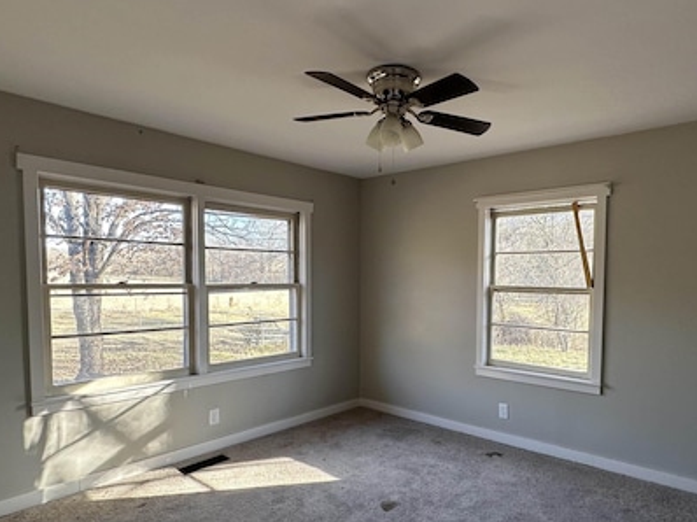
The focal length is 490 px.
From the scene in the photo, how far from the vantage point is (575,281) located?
3639 mm

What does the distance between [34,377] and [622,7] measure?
3.73 metres

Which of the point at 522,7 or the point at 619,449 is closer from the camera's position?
the point at 522,7

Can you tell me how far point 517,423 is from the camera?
12.7 feet

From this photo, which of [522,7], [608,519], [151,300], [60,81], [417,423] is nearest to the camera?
[522,7]

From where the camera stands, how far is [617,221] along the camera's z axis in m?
3.35

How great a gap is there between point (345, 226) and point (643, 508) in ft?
11.8

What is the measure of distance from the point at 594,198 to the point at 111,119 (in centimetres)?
345

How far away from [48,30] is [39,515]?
2.67m

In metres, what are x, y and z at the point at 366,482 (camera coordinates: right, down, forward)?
(0.14, 1.55, 3.32)

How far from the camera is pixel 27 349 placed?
3.31 m

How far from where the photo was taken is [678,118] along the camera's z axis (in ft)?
9.80

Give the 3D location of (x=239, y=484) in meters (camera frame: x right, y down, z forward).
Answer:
(-0.73, 1.55, 3.42)

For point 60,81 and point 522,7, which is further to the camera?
point 60,81

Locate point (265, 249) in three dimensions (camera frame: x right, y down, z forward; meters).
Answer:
(-0.70, -0.08, 4.60)

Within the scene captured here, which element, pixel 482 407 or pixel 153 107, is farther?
pixel 482 407

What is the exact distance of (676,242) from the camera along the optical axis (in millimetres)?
3052

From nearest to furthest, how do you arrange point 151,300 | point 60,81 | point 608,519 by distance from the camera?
point 608,519, point 60,81, point 151,300

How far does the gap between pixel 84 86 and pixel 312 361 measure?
2.81 m

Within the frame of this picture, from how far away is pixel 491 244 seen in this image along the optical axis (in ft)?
13.8

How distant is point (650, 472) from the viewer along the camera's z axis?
307cm

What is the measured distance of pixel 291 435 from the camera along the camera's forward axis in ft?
14.4

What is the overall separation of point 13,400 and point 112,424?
0.61 meters
